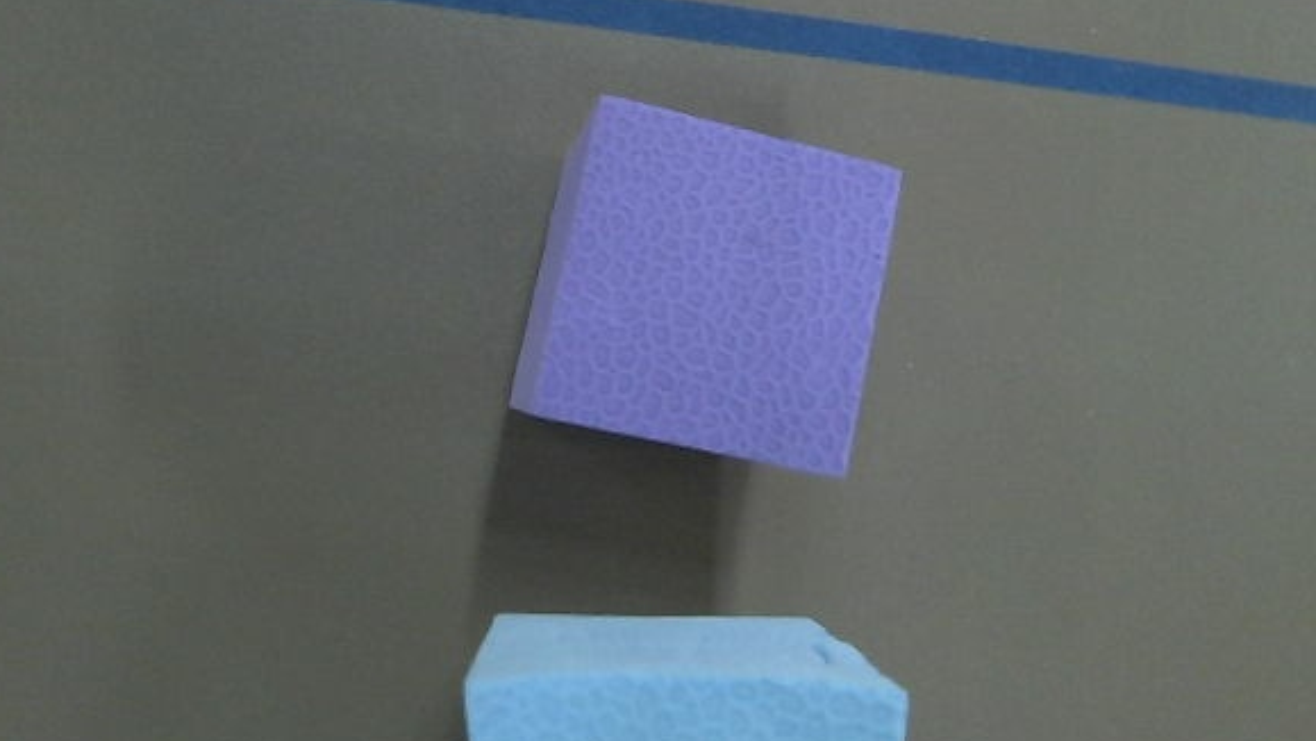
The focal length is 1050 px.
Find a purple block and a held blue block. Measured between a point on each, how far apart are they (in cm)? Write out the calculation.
Purple block: at (714, 312), depth ≈ 19.5 cm
Held blue block: at (685, 728), depth ≈ 14.9 cm
Gap across the image ≈ 5.9 cm
Depth gap = 19.5 - 14.9 = 4.6 cm
Straight-line distance = √(gap across the image² + depth gap²) = √(5.9² + 4.6²) = 7.5 cm
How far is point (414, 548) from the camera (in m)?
0.243
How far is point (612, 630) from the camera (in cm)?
16.8
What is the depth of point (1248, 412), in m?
0.276
